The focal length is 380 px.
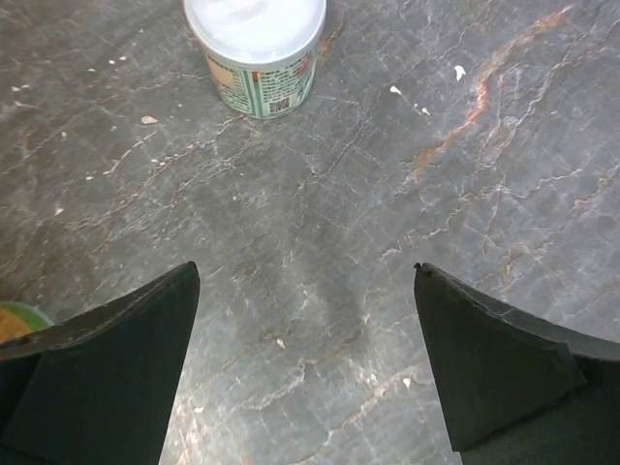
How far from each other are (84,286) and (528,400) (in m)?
0.23

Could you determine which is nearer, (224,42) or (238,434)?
(224,42)

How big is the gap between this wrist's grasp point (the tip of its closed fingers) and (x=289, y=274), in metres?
0.08

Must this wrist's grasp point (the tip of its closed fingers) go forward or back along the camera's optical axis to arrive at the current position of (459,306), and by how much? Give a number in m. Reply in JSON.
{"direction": "back", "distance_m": 0.043}

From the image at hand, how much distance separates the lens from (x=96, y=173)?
0.23 metres

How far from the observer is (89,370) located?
0.07m

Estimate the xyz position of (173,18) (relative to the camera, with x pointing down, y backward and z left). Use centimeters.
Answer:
(-14.2, -24.8, 9.0)

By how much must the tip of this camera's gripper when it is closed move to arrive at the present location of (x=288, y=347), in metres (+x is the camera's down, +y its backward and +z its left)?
(0.051, -0.075, 0.011)

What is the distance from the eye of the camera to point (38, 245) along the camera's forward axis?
22.3 cm

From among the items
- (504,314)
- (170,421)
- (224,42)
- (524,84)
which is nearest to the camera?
(504,314)

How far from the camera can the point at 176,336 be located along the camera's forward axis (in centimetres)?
12.5

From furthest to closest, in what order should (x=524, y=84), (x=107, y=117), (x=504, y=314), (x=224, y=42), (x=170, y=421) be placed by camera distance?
1. (x=524, y=84)
2. (x=107, y=117)
3. (x=170, y=421)
4. (x=224, y=42)
5. (x=504, y=314)

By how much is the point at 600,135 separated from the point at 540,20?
0.09 meters

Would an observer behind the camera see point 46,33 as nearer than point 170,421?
No

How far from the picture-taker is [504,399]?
83mm

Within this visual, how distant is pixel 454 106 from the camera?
25.2cm

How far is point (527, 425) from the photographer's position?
75mm

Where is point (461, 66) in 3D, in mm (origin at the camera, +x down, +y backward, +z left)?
(-114, -257, -104)

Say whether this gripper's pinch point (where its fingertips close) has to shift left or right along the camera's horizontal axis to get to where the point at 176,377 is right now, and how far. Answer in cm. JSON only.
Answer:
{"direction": "left", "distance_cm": 4.3}

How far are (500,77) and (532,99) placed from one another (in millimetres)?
26

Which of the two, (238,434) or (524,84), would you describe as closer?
(238,434)

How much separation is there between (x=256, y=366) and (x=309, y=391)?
0.04 metres

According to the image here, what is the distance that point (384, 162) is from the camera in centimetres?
24.4

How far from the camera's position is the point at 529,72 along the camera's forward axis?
25.9cm

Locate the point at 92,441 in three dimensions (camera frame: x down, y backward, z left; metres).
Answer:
(0.043, -0.078, 0.045)

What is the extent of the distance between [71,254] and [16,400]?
0.19 m

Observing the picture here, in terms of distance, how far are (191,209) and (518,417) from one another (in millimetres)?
200
